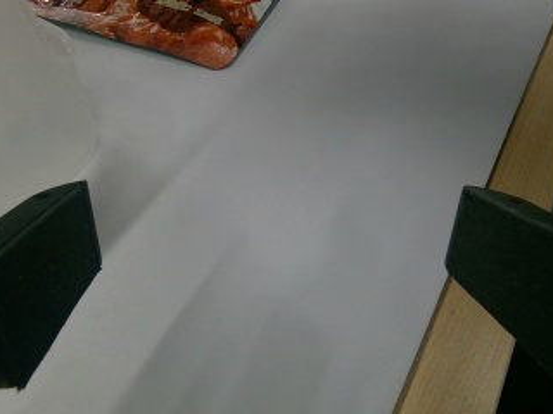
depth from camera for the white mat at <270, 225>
Around 15.8cm.
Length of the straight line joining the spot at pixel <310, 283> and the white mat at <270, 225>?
Around 3.0cm.
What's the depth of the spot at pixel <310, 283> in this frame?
Around 14.5cm.
